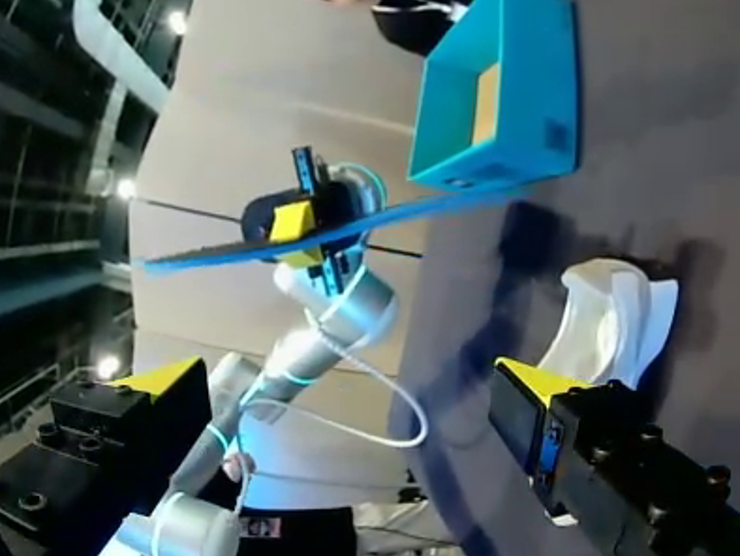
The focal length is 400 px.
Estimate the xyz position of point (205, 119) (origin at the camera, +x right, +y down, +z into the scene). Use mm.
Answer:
(-799, -752, 1686)

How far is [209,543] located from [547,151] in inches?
26.53

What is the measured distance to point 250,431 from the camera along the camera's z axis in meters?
1.953

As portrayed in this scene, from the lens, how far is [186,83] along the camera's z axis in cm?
166.4

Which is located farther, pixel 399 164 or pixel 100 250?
pixel 100 250

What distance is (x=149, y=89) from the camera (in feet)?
15.979

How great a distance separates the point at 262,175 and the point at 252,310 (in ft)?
2.212

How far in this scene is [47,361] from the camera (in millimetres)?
4476

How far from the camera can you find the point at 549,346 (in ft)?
1.662

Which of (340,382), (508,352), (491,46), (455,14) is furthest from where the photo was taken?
(340,382)

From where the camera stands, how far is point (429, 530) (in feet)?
3.614

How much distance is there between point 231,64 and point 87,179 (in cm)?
472.6

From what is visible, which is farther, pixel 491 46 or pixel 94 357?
pixel 94 357

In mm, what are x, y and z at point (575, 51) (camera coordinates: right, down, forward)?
(327, -336, 479)

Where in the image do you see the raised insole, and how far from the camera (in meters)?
(586, 329), 0.370 meters

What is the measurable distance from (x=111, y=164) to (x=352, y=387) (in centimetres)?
542.5

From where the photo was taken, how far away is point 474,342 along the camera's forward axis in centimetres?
72.0

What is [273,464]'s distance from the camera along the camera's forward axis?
1.971m
